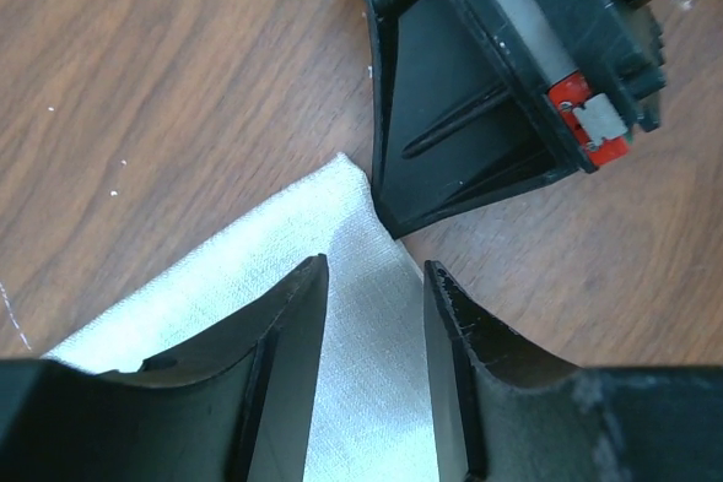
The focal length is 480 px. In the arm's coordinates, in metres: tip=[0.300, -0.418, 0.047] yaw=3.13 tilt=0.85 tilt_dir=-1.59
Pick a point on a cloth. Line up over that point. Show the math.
Cloth: pixel (372, 429)
Spot straight below the gripper: (376, 261)
Gap right in the image ≈ -0.001 m
Gap up in the image ≈ -0.063 m
Image right, in the arm's axes = (cos(yaw), sin(yaw)) = (cos(3.13), sin(3.13)) = (-1.000, 0.012)
Image up, in the arm's axes = (-sin(yaw), cos(yaw)) = (-0.012, -1.000)
Move = gap right · image right + gap up · image up = -0.001 · (-1.000, 0.012) + (-0.063) · (-0.012, -1.000) = (0.002, 0.063) m
Goal = tip + move = (0.300, -0.418) + (0.002, 0.063) = (0.302, -0.355) m
Distance to move = √(0.002² + 0.063²) = 0.063 m
Lined up before the move (within 0.02 m)? 0.063 ≥ 0.02, so no
